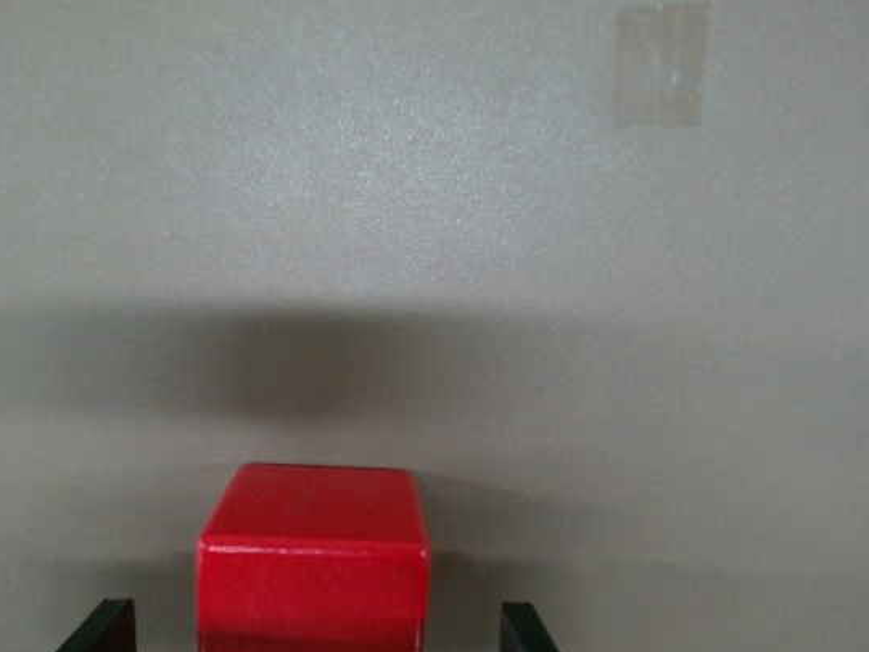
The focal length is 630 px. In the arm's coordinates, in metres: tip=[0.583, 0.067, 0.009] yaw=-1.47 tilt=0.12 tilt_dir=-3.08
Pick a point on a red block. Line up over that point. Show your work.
Red block: at (313, 554)
Where the gripper would land: (319, 616)
Gap right in the picture ≈ 0.002 m
Gap up in the picture ≈ 0.032 m
Picture right, in the arm's axes = (cos(yaw), sin(yaw)) = (cos(-1.47), sin(-1.47)) = (0.101, -0.995)
Picture up, in the arm's axes = (-sin(yaw), cos(yaw)) = (0.995, 0.101)
Move = gap right · picture right + gap up · picture up = 0.002 · (0.101, -0.995) + 0.032 · (0.995, 0.101) = (0.032, 0.001) m
Target = tip + move = (0.583, 0.067) + (0.032, 0.001) = (0.615, 0.068) m
Distance to move = √(0.032² + 0.001²) = 0.032 m
Already lined up (within 0.02 m)? 0.032 ≥ 0.02, so no
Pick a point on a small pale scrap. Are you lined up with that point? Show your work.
Small pale scrap: at (663, 42)
Where the gripper would land: (319, 616)
Gap right in the picture ≈ 0.090 m
Gap up in the picture ≈ 0.144 m
Picture right, in the arm's axes = (cos(yaw), sin(yaw)) = (cos(-1.47), sin(-1.47)) = (0.101, -0.995)
Picture up, in the arm's axes = (-sin(yaw), cos(yaw)) = (0.995, 0.101)
Move = gap right · picture right + gap up · picture up = 0.090 · (0.101, -0.995) + 0.144 · (0.995, 0.101) = (0.152, -0.075) m
Target = tip + move = (0.583, 0.067) + (0.152, -0.075) = (0.735, -0.008) m
Distance to move = √(0.152² + (-0.075)²) = 0.169 m
Lined up (within 0.02 m)? 0.169 ≥ 0.02, so no
